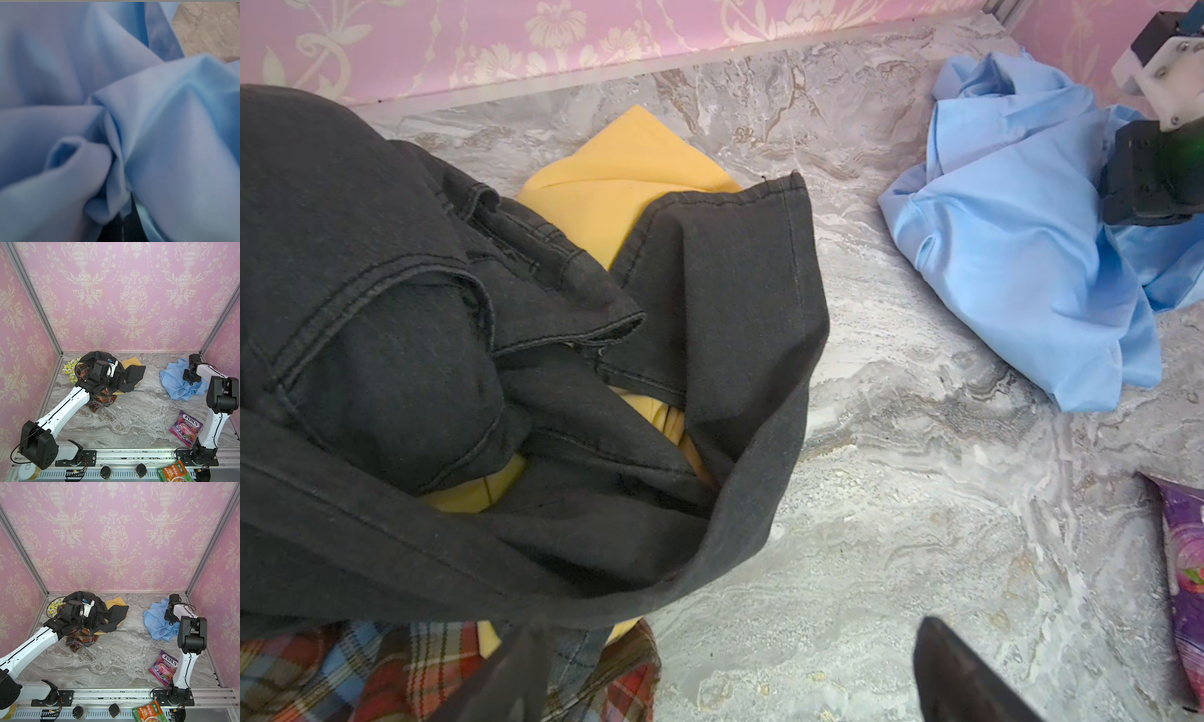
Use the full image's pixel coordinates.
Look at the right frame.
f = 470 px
The left/right gap between the gripper fingers and the plaid cloth @ 286,703 measures 0.16 meters to the left.
The up/down move of the end effector in its own frame that lines it up with the plaid cloth @ 286,703 is 0.09 meters down.
Ignoring sideways offset, the plaid cloth @ 286,703 is ahead of the fingertips along the tool axis by 0.05 meters.
